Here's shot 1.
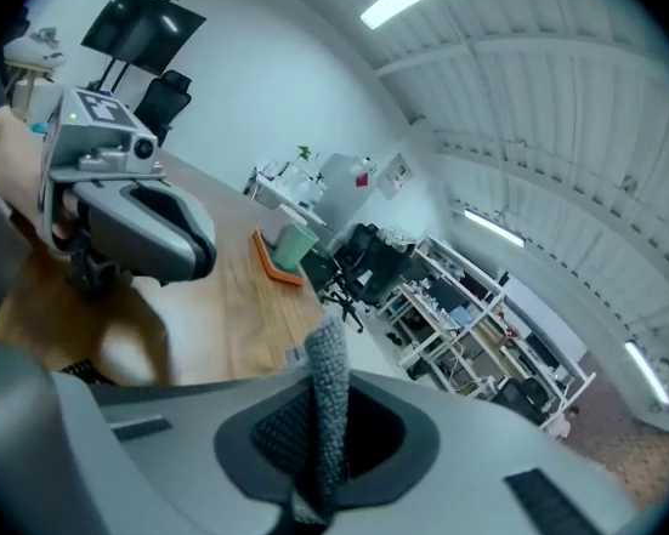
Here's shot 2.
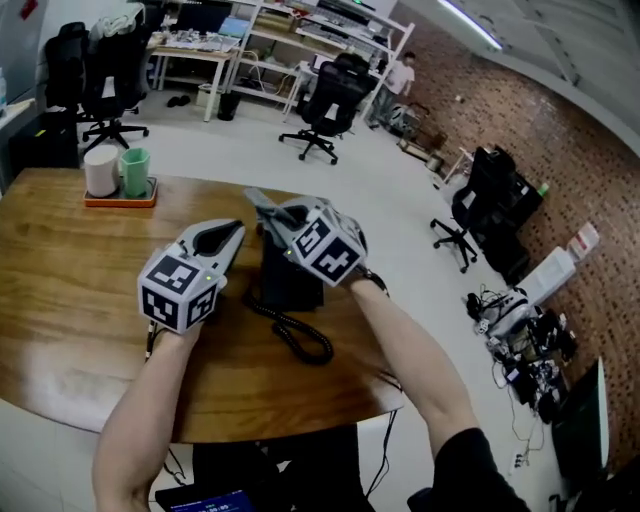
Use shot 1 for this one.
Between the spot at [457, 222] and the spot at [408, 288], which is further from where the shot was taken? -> spot at [457, 222]
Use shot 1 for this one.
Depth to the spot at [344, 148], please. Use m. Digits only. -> 2.38
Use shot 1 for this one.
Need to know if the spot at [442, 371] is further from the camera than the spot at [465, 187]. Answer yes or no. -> no
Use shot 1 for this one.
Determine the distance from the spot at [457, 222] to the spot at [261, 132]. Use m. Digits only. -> 4.71
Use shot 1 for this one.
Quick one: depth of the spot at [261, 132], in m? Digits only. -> 1.89
